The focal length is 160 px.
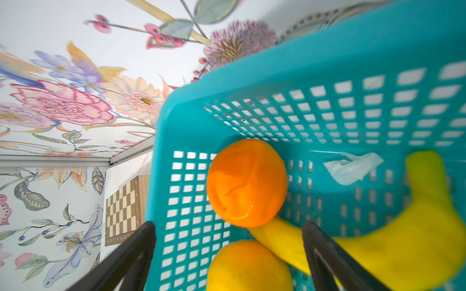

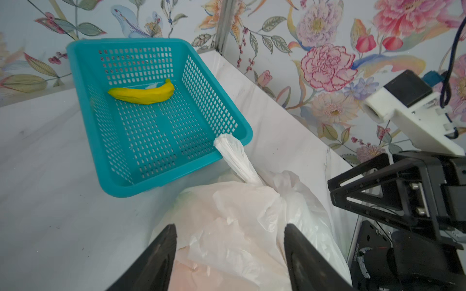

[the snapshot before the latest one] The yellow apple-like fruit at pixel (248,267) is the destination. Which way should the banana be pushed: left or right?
left
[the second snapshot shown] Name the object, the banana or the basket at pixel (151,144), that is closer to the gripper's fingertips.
basket
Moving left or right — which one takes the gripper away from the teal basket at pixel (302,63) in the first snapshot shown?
left
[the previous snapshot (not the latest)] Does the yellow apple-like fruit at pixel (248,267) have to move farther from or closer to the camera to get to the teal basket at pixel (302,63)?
closer
